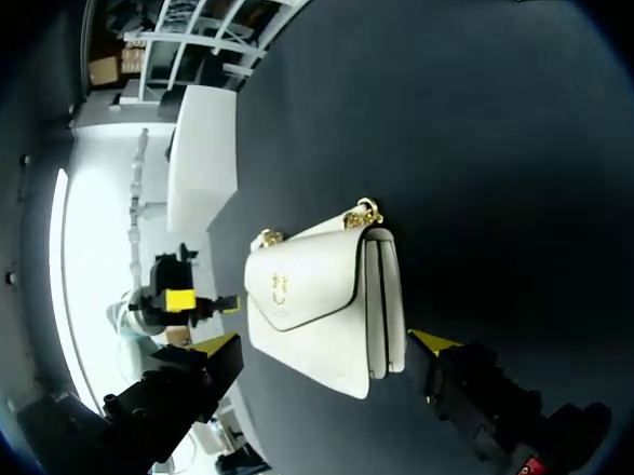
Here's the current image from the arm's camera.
Comparing how far the small gold clasp at pixel (x=279, y=287) and the spot at pixel (x=173, y=232) are from the camera, the farther is the spot at pixel (x=173, y=232).
From the viewpoint of this photo, the spot at pixel (x=358, y=283) is 14.8 cm away.
A string stretched from the spot at pixel (x=358, y=283) to the spot at pixel (x=346, y=121) would measure 17.2 cm.
Of the spot at pixel (x=388, y=239) and the spot at pixel (x=346, y=121), the one farther from the camera is the spot at pixel (x=346, y=121).
The vector from the small gold clasp at pixel (x=279, y=287) to the spot at pixel (x=173, y=232) has a length of 60.0 cm.
